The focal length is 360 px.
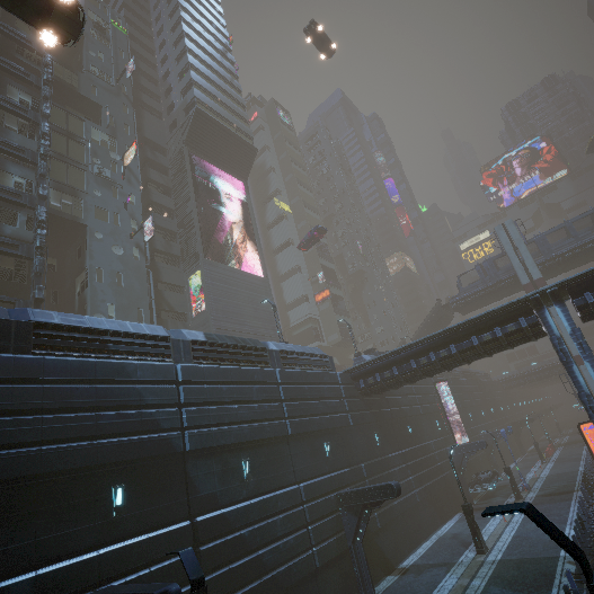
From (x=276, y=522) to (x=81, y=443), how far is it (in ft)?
28.7

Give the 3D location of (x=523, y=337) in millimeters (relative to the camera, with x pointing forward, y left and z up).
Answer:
(19397, -12724, -2310)

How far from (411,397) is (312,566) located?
61.7ft

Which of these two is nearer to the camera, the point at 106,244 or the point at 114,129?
the point at 106,244

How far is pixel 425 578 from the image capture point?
56.5 ft

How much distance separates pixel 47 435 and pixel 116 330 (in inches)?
183

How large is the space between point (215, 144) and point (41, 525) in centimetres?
4229

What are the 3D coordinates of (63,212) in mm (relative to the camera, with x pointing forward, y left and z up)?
(29240, 17798, 6357)

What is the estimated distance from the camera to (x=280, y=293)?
67822 mm

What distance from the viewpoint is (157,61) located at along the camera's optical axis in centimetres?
5137

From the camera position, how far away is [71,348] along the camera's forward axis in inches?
521

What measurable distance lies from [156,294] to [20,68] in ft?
64.5

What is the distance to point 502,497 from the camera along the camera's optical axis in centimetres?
2950

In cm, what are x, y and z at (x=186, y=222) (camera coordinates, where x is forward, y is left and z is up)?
(3871, 1132, 756)

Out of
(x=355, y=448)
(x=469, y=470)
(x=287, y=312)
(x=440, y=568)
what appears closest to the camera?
(x=440, y=568)

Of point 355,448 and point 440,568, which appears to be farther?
point 355,448

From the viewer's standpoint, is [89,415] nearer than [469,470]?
Yes

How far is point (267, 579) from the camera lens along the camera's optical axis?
13769 millimetres

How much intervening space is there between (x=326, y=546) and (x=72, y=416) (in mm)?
12867

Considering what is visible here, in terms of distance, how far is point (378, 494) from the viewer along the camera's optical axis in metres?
17.2

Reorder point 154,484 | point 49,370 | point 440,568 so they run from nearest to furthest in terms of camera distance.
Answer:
point 49,370, point 154,484, point 440,568

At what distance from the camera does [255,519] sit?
14620 mm

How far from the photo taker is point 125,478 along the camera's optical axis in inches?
477
